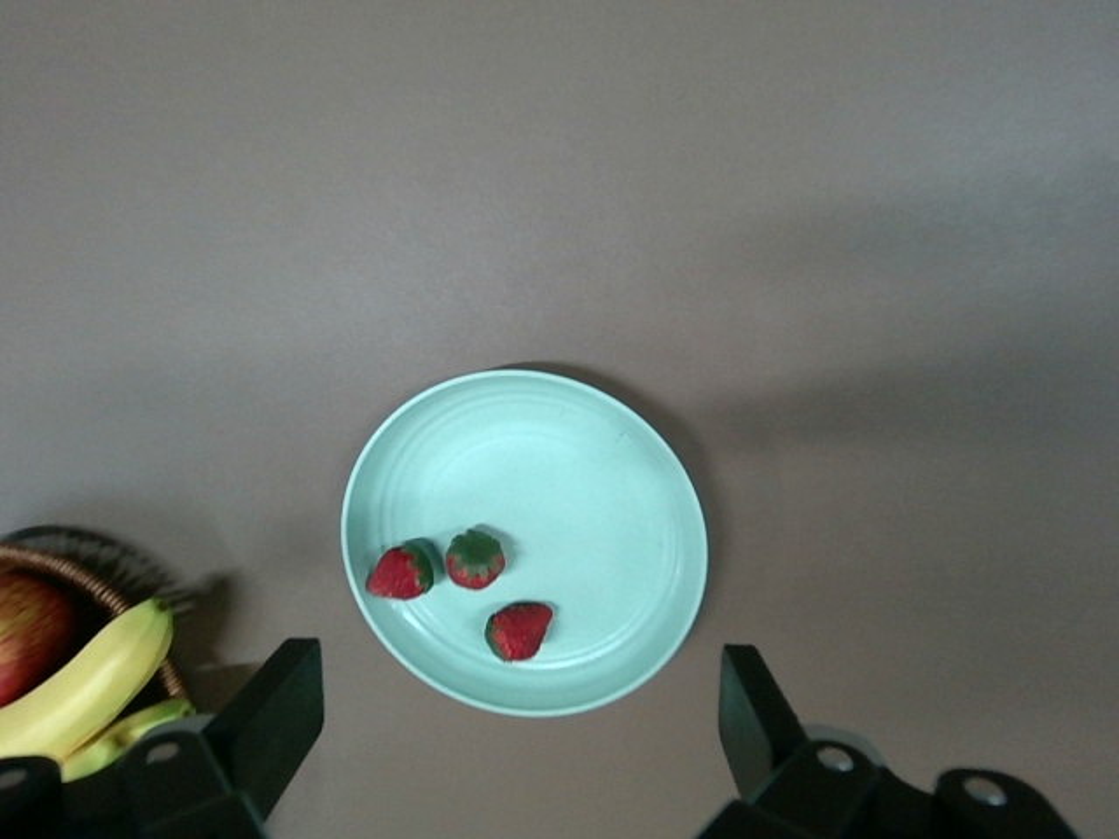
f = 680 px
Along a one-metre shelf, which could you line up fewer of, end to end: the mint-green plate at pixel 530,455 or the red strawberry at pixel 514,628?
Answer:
The mint-green plate.
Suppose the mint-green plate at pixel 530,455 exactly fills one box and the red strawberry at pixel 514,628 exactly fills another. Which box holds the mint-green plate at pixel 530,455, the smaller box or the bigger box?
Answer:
The bigger box.
